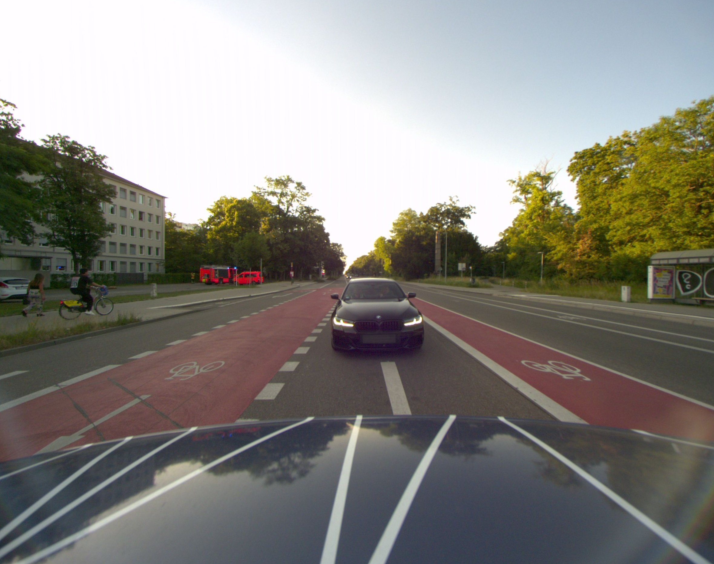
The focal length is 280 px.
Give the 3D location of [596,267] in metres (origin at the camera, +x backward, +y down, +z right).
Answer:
(-28.76, -1.48, 25.20)

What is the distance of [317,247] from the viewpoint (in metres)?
56.2

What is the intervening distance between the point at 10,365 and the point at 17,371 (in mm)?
813

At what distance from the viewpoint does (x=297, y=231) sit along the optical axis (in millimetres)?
53119

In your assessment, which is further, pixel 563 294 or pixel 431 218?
pixel 431 218

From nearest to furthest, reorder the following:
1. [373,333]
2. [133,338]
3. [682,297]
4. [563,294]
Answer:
[373,333], [133,338], [682,297], [563,294]

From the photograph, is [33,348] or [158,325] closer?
[33,348]

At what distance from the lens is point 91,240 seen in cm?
3112

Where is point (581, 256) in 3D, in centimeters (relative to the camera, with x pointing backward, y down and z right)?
(-2957, -279, 2434)

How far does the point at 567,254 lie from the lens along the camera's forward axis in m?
30.3

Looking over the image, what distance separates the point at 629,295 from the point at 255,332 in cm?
2441

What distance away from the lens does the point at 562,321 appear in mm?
10343

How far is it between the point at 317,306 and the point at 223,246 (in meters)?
52.9

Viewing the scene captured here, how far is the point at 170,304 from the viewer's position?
15549 mm

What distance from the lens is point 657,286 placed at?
15538mm

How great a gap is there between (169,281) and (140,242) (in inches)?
482

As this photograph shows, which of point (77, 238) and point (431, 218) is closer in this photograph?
point (77, 238)

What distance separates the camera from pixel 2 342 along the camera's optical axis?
6344mm

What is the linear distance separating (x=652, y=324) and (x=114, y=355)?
1671 centimetres

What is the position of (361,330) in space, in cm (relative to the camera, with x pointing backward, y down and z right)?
(-484, 85, 7)

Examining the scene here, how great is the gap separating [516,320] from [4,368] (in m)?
13.9

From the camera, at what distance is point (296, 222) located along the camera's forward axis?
176 feet

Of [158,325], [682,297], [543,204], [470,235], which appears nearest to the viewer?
[158,325]
